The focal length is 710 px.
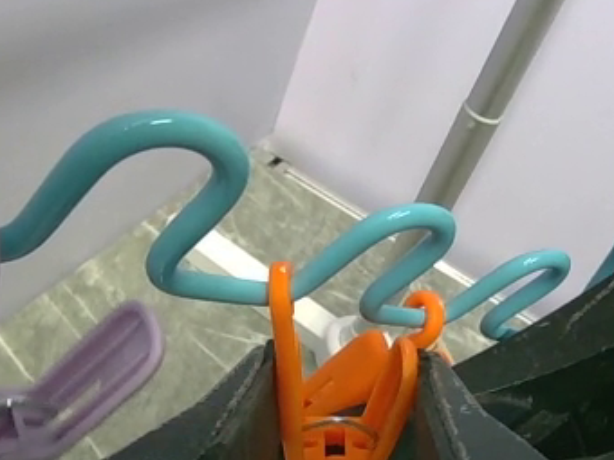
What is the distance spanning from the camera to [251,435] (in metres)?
0.102

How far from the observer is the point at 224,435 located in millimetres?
96

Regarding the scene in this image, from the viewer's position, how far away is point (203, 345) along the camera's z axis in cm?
53.9

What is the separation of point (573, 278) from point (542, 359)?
58.7cm

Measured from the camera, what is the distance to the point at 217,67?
1.953 ft

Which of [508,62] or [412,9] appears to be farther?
[412,9]

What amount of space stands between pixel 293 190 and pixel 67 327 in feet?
0.923

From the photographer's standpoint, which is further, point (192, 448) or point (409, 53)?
point (409, 53)

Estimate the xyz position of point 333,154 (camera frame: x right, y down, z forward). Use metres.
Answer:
(0.030, -0.081, 0.775)

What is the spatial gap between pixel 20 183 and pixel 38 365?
0.407ft

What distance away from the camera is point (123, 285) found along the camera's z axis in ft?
1.831

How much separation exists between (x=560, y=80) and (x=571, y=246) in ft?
0.555

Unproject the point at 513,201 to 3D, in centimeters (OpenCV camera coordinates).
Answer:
(20.9, -2.9, 70.1)

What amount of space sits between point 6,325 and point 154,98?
19.0 centimetres

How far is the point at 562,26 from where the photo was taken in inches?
23.85

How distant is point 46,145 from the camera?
44.7 cm

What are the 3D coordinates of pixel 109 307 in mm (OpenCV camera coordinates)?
(-146, 58, 538)

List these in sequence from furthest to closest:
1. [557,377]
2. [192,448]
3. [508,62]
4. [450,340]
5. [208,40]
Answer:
[450,340], [208,40], [508,62], [557,377], [192,448]

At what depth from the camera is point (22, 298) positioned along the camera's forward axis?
20.14 inches

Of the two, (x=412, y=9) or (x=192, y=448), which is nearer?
(x=192, y=448)

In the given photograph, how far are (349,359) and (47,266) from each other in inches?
16.80

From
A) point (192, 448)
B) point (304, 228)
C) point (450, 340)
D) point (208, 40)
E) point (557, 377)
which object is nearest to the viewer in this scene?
point (192, 448)

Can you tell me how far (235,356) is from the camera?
0.539 meters
